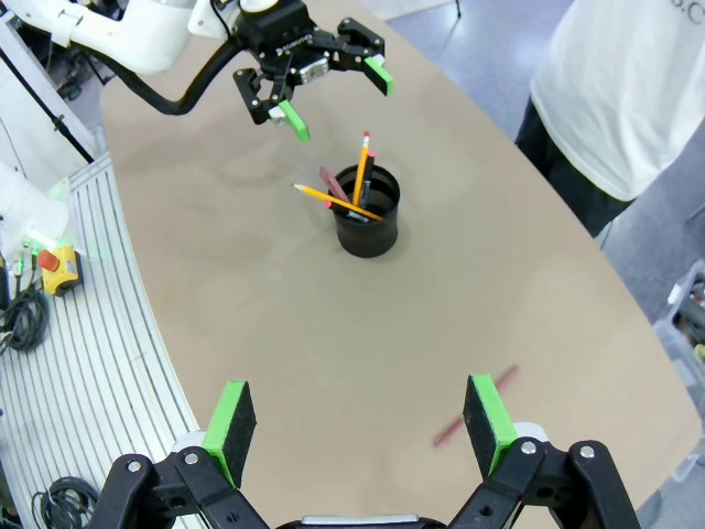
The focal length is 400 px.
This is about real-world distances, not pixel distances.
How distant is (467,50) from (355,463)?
2.208 metres

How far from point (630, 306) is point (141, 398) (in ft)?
2.617

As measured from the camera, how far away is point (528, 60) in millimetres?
1905

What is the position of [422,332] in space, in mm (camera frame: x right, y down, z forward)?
(86, 73, 490)

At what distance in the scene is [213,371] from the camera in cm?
49.1

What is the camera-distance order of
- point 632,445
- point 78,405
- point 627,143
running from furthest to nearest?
point 78,405 > point 627,143 > point 632,445

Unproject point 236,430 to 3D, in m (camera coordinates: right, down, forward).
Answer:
(-0.039, 0.052, 0.122)

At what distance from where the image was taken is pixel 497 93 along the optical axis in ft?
5.973

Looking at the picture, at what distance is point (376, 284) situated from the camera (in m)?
0.516

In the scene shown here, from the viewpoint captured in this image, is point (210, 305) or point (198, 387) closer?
point (198, 387)

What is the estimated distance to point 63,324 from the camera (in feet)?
2.225

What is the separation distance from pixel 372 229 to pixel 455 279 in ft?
0.438

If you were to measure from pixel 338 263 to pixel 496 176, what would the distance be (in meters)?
0.267

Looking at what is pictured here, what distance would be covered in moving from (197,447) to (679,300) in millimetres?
1682

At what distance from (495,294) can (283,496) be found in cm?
36.8

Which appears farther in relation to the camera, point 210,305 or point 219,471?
point 210,305

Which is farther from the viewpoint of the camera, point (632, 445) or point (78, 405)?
point (78, 405)

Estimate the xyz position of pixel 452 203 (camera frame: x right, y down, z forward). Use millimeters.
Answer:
(140, -99, 548)

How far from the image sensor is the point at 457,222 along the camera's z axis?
1.762 ft

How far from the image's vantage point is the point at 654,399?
0.423 meters

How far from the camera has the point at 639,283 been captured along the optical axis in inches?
54.13

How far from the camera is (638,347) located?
0.451 metres

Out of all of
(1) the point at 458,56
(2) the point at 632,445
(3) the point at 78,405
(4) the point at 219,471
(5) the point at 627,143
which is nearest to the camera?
(4) the point at 219,471
